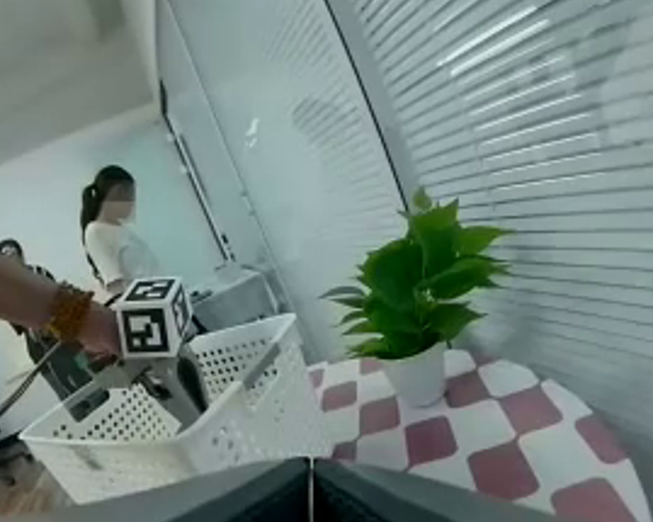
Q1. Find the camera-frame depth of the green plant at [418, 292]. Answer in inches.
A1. 18.5 inches from the camera.

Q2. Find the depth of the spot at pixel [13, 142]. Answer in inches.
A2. 105.6 inches from the camera.

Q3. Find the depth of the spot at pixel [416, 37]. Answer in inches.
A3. 18.9 inches from the camera.

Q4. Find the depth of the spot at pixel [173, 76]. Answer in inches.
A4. 78.4 inches from the camera.

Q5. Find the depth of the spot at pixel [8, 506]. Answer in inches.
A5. 69.2 inches from the camera.

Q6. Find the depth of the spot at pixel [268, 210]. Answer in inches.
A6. 56.0 inches from the camera.

